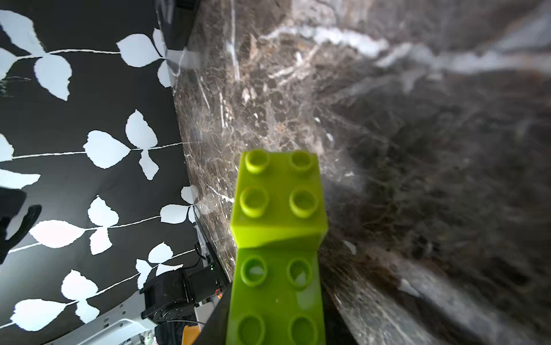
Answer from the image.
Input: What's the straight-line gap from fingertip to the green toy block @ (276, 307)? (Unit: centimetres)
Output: about 3.4 cm
